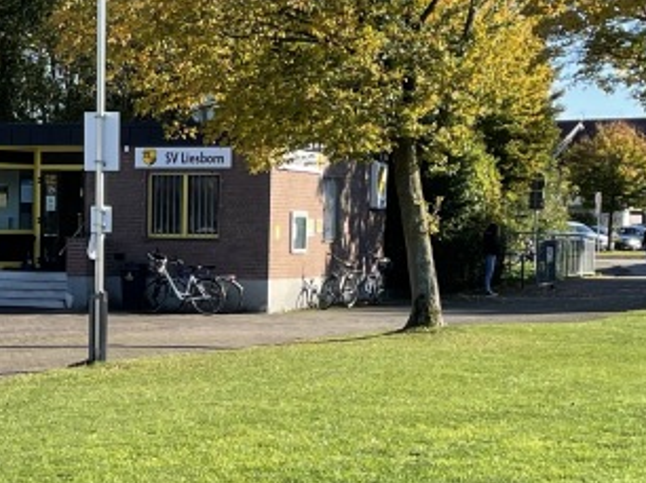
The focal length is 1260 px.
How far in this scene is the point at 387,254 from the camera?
3203cm

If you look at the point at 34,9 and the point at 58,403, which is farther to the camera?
the point at 34,9

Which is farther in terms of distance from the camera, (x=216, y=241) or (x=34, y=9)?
(x=34, y=9)

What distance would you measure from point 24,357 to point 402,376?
5.64 metres

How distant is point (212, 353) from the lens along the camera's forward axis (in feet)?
55.0

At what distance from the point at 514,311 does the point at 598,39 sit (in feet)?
26.0

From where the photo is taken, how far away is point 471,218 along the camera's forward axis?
3110cm

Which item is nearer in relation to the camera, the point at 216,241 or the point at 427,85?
the point at 427,85

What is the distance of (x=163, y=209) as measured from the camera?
2558cm

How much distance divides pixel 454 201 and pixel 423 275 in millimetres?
11815

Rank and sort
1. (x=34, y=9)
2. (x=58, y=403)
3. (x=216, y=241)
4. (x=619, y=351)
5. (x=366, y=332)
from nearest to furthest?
(x=58, y=403)
(x=619, y=351)
(x=366, y=332)
(x=216, y=241)
(x=34, y=9)

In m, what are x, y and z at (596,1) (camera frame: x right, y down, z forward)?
(4.85, -4.29, 23.16)

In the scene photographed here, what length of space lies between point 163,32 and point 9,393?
7.00 meters

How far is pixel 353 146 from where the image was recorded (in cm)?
1720

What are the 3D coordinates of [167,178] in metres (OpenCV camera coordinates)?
(-3.15, -1.29, 25.53)

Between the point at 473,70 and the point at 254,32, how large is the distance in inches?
120

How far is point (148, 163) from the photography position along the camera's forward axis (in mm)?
25458

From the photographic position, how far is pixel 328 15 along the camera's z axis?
675 inches

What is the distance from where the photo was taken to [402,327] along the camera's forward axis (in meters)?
20.5

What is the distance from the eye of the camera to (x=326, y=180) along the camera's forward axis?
1094 inches

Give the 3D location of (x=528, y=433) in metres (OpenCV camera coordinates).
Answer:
(1.52, 1.43, 9.53)

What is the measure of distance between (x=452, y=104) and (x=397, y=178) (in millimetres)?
1939

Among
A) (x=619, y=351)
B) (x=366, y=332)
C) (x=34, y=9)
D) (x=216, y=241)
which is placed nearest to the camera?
(x=619, y=351)
